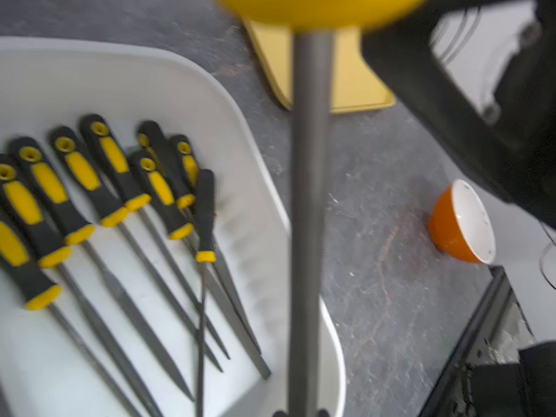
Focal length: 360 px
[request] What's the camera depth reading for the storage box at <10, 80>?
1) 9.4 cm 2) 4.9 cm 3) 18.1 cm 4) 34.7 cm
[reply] 3
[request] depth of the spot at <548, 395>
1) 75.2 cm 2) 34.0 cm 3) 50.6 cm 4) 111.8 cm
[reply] 2
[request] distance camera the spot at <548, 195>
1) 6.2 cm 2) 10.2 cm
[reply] 2
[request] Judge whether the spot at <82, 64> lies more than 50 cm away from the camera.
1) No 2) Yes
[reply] 1
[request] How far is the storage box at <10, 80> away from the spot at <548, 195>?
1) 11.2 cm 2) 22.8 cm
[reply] 2
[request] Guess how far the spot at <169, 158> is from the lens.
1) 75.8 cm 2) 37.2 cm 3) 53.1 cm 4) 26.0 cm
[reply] 4
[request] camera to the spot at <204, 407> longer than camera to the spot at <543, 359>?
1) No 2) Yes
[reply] 1
